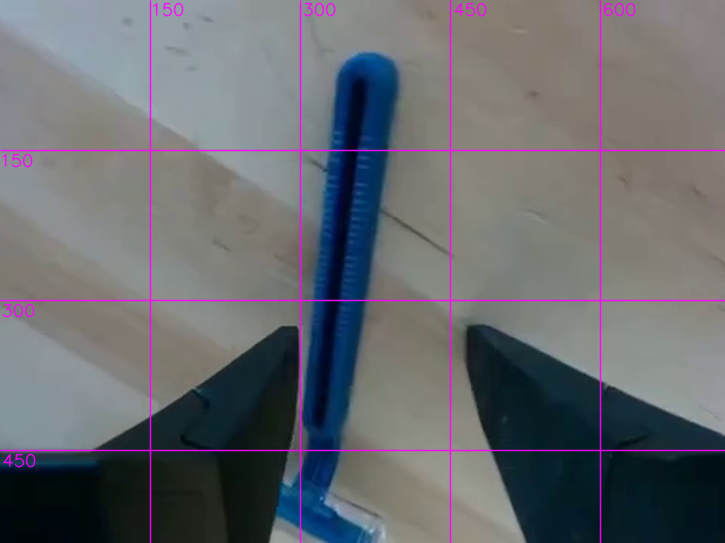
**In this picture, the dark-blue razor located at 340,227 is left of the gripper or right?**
left

